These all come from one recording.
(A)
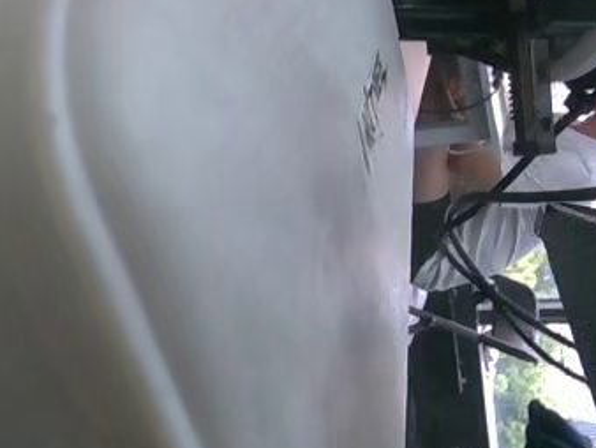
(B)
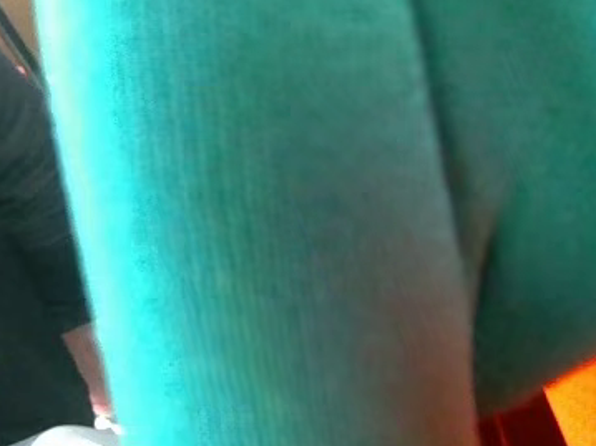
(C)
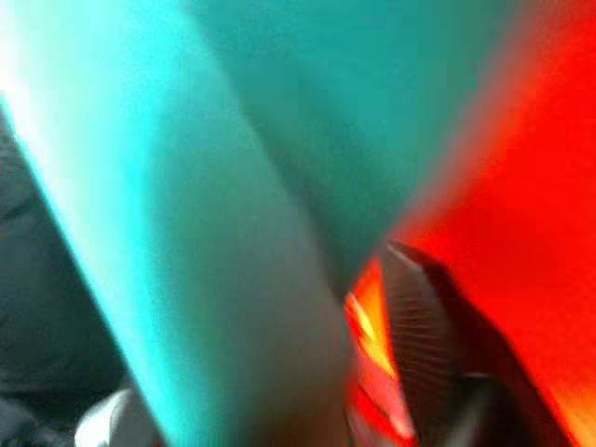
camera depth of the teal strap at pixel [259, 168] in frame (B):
5.3 centimetres
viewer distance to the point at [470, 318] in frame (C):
6.5 centimetres
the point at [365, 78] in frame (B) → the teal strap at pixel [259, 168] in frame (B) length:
1.2 centimetres
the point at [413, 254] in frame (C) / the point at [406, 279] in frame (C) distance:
0.6 centimetres
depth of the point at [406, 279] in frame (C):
7.9 centimetres
